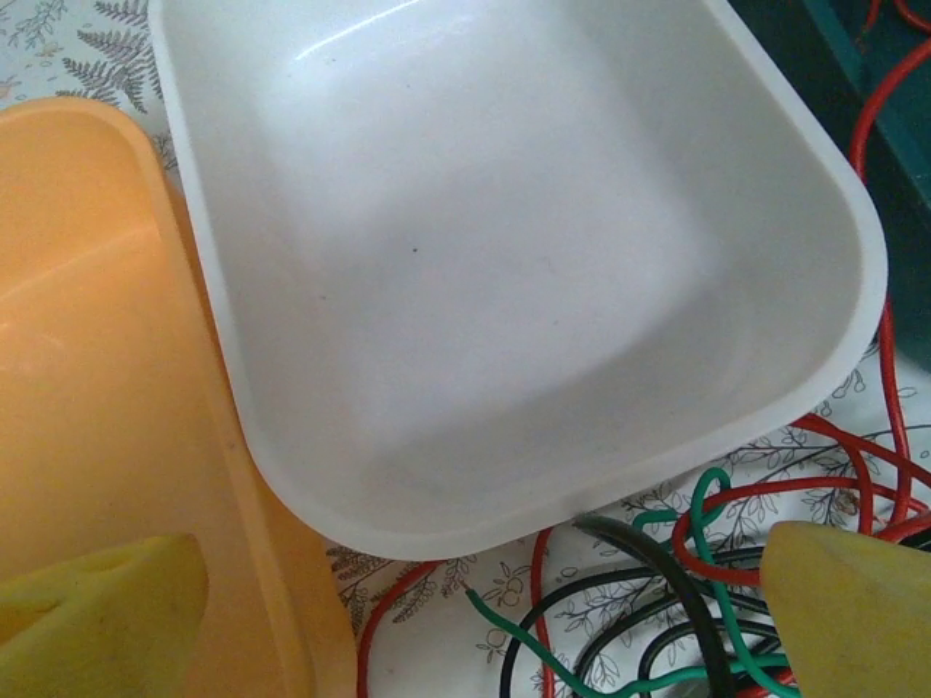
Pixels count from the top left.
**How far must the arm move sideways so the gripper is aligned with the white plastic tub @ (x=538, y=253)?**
0.9in to the right or so.

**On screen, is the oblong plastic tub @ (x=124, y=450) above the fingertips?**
Yes.

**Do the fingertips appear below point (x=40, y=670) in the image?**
No.

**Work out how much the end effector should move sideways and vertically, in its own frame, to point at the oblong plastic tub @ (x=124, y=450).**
The gripper should go 5.2in to the left and 2.2in down.

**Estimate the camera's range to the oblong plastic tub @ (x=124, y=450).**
Roughly 8.4in.

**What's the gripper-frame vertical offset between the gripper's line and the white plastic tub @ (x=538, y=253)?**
I'd say 0.5in up.

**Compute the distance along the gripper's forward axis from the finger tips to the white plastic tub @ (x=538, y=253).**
5.4in from the fingertips.

